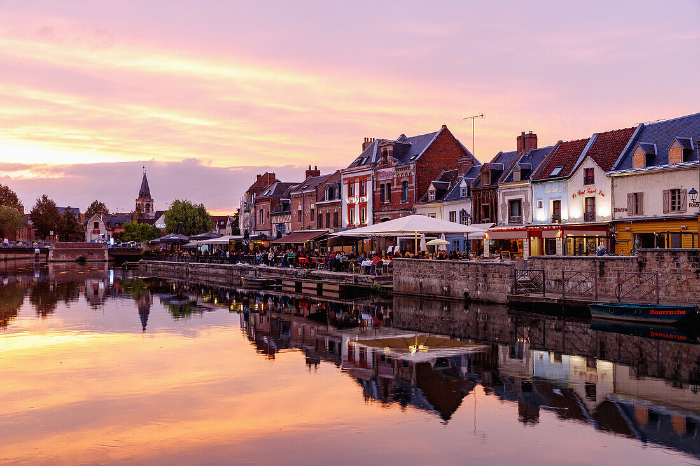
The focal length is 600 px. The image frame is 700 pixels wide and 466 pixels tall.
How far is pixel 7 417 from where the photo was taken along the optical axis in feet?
34.4

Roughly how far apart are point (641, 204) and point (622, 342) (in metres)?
20.8

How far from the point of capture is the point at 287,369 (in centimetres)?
1476

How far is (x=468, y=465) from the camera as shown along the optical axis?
8.40 meters

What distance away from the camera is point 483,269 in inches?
1089

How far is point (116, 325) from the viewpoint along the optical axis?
23219 millimetres

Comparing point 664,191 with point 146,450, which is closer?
point 146,450

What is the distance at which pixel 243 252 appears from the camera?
65.7 meters

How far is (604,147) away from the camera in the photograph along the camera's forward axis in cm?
4034

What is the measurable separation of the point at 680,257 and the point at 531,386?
39.5 feet

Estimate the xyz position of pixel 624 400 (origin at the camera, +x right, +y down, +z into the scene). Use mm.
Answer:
(5357, 3265, 11680)

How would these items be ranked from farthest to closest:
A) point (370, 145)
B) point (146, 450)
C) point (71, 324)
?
point (370, 145) → point (71, 324) → point (146, 450)

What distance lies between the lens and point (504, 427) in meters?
10.1

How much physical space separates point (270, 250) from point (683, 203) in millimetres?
33849

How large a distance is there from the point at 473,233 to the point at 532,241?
39.3 ft

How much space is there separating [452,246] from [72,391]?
38887mm

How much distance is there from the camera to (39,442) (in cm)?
919

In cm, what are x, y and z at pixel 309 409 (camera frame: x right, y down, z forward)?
(-75, 329, 1118)

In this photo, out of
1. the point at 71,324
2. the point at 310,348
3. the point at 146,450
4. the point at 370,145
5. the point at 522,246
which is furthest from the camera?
the point at 370,145

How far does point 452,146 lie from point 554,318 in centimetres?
3397

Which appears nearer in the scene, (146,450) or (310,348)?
(146,450)

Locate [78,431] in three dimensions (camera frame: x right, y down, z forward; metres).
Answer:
(-4.42, 3.24, 9.74)

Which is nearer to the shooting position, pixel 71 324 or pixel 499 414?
pixel 499 414
